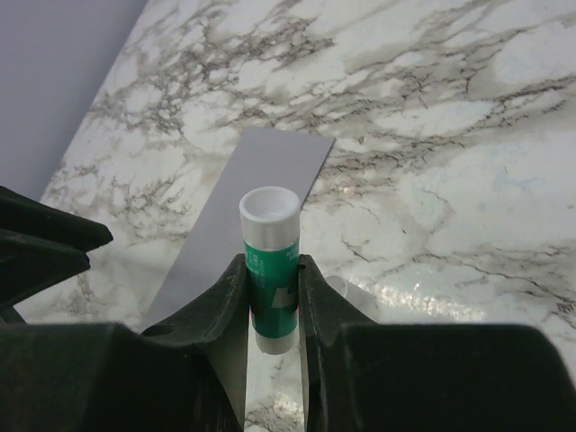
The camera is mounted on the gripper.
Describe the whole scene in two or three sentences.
A black gripper holds a small white and green tube above a surface with a white and grey marble pattern. A flat grey rectangular piece lies on the surface behind the tube. Another dark, blurry shape comes in from the left edge of the photo.
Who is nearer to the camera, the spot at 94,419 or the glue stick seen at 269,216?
the spot at 94,419
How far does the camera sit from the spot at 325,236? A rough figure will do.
24 centimetres
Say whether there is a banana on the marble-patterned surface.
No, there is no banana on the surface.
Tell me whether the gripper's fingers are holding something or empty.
Holding something
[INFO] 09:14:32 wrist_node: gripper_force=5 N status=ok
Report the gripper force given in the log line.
The gripper force in the log line is 5 N.
